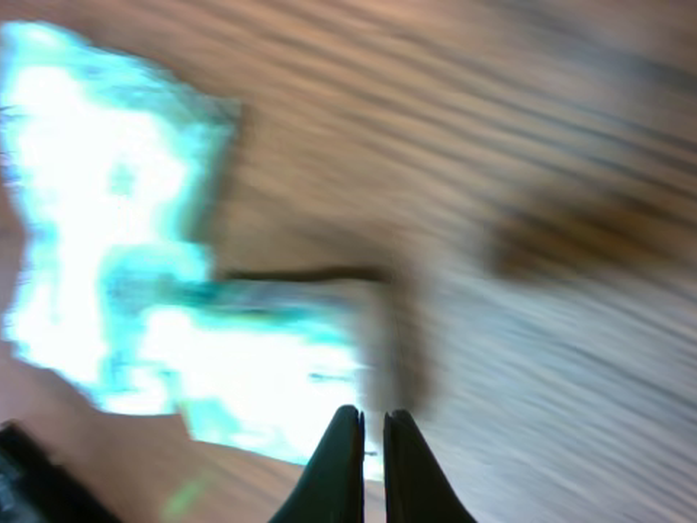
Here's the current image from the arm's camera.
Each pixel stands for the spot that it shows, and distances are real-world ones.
| range the point at (423, 339) to the point at (507, 307) | 1.1 inches |
| lens-to-point at (681, 140) distance | 3.3 inches |
| lens-to-point at (648, 159) distance | 3.5 inches |
| est. distance the point at (665, 462) to the point at (601, 60) | 3.7 inches |
